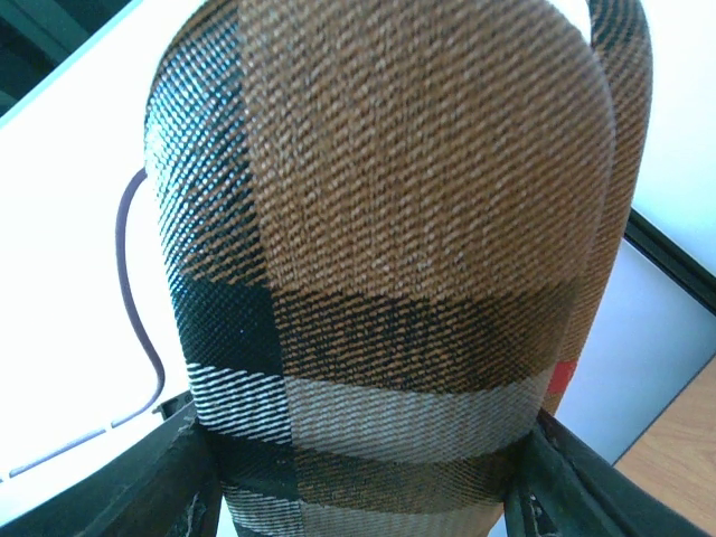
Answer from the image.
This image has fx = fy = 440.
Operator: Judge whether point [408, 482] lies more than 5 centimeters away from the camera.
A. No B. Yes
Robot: B.
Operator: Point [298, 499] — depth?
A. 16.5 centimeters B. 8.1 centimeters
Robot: B.
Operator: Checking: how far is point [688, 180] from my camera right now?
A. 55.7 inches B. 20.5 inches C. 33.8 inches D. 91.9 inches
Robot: B.
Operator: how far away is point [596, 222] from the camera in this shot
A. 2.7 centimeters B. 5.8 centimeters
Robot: B.
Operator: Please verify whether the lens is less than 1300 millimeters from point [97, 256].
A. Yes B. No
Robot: A.
